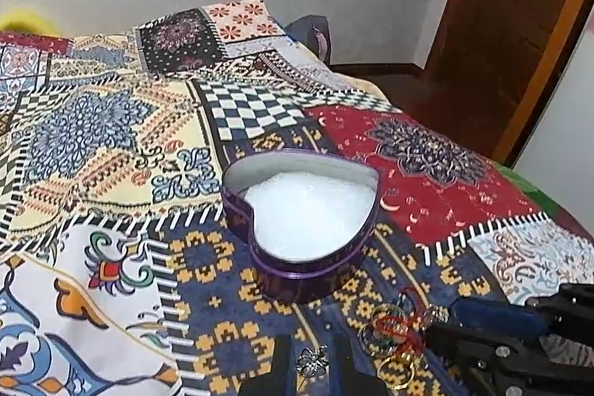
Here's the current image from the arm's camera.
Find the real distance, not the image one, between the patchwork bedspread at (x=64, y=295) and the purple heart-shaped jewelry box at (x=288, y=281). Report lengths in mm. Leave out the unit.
121
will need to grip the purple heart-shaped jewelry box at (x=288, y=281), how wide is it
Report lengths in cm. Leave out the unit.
8.6
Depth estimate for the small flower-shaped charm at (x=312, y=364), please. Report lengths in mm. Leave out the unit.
182
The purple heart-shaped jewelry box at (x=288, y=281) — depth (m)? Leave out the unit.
0.194
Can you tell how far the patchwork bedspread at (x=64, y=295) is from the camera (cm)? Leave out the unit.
16.3
